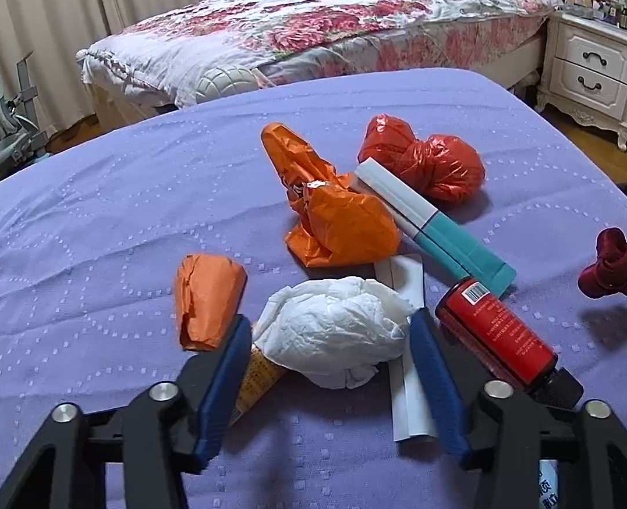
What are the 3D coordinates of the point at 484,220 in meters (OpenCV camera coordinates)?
(0.098, -0.018, 0.188)

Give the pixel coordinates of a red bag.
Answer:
(421, 159)

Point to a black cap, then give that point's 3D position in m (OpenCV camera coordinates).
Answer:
(560, 388), at (0.090, 0.052, 0.103)

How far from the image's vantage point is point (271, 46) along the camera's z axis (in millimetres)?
514

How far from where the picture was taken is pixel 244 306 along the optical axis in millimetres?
173

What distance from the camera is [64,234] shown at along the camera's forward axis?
239 mm

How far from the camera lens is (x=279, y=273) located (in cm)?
18.4

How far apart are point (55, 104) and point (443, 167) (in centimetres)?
282.1

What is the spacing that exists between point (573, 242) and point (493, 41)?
1.082m

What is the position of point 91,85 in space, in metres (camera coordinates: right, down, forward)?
(-1.193, -0.864, 1.466)

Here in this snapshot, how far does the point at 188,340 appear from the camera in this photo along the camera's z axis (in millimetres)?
159

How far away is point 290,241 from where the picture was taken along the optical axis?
190 mm

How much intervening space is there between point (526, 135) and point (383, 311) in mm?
221

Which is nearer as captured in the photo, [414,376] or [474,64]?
[414,376]

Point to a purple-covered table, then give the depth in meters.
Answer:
[63, 249], 0.226 meters

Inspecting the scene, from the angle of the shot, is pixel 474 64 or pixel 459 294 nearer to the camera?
pixel 459 294

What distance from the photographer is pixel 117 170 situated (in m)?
0.295

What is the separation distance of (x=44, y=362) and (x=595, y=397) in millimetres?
281

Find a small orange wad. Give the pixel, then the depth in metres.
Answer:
[209,302], 0.163 metres

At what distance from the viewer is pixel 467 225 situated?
188 mm

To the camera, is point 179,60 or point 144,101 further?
point 144,101

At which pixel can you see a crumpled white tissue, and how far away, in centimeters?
(334, 334), 11.6 centimeters
